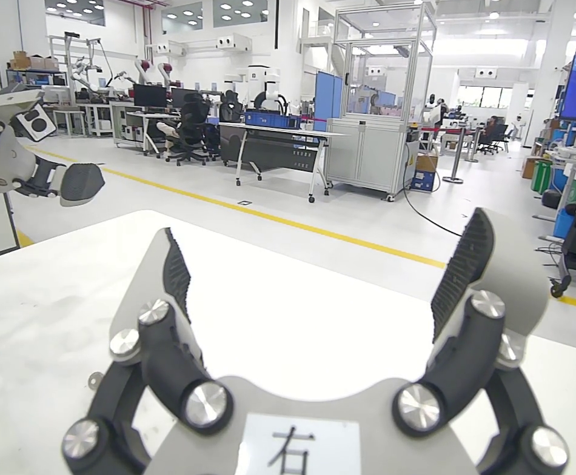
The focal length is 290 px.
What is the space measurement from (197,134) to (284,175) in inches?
73.41

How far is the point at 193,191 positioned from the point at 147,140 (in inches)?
100.68

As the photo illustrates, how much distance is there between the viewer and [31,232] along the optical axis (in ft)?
7.71

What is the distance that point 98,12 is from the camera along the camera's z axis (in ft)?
19.42

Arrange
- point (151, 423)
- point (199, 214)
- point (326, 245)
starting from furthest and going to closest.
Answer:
point (199, 214), point (326, 245), point (151, 423)

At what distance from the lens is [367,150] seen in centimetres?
335.2

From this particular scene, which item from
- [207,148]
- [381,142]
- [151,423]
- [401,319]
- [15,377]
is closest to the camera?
[151,423]

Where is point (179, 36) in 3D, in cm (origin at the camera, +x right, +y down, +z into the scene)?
(-252.3, -473.7, 634.0)

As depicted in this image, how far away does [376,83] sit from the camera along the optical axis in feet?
10.89

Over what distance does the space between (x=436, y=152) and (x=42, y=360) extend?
14.252ft

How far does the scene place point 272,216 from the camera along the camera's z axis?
2817 mm

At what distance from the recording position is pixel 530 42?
4.87 meters

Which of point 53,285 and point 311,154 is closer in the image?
point 53,285

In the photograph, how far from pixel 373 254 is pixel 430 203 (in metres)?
1.57

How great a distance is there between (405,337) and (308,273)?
0.21m

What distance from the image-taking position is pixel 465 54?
17.708 feet

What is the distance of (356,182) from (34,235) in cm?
327.1

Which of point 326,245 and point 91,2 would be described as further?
point 91,2

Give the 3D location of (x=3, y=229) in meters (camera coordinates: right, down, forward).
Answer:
(-1.764, -0.044, 1.780)

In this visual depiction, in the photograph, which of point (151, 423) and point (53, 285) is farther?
point (53, 285)

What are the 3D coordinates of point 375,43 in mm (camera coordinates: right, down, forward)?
(1025, -2223, 3000)

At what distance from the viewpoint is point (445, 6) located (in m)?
5.35

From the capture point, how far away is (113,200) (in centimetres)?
309.4
